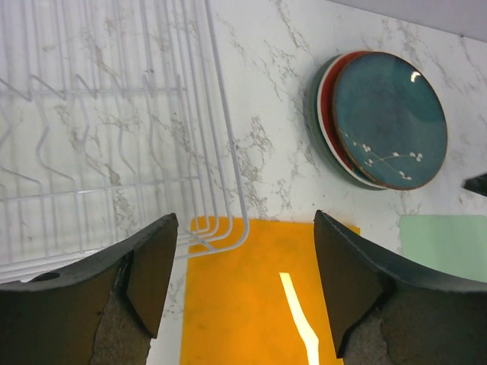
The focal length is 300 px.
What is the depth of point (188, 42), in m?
0.40
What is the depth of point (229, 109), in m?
0.41
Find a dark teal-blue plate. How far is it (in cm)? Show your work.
Pixel: (389, 121)
Edges: (358, 57), (421, 185)
Apparent size = √((421 - 358)² + (185 - 57)²) = 143 px
Real size ≈ 21.2 cm
Distance from the camera = focal length × real size / apparent size = 300 × 21.2 / 143 = 44.5 cm
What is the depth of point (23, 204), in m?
0.31
